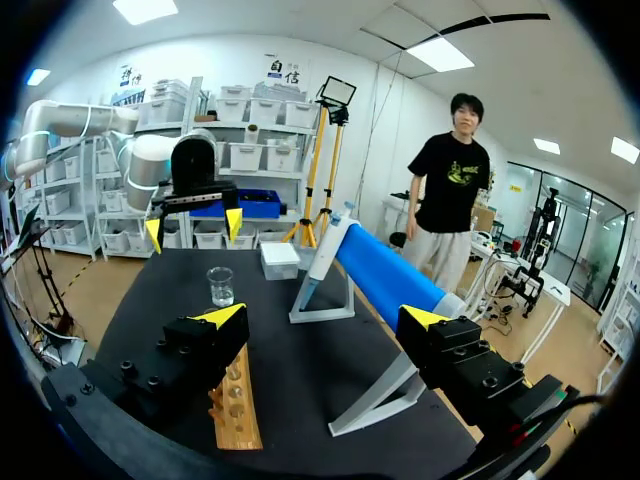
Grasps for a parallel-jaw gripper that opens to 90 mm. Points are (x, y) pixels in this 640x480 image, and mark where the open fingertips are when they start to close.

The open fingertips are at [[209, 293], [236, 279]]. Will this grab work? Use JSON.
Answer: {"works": true}

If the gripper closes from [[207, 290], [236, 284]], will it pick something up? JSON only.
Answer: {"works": true}

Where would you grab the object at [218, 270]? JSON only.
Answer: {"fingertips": [[204, 285], [237, 282]]}

